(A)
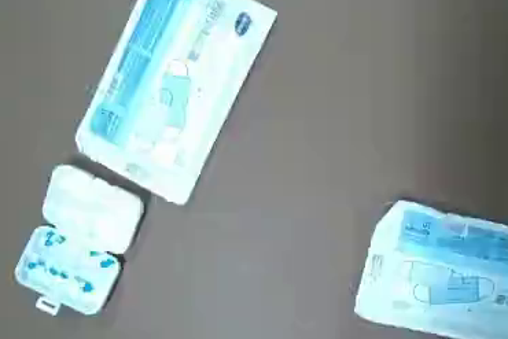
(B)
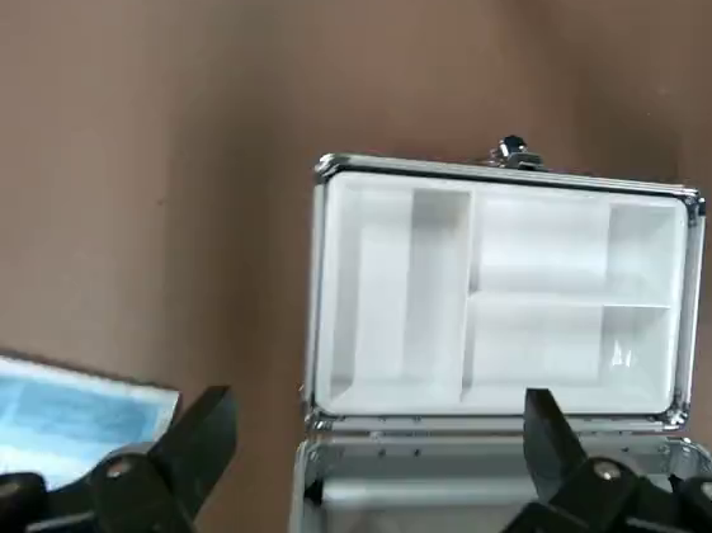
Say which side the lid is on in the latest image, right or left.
right
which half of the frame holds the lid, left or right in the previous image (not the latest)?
left
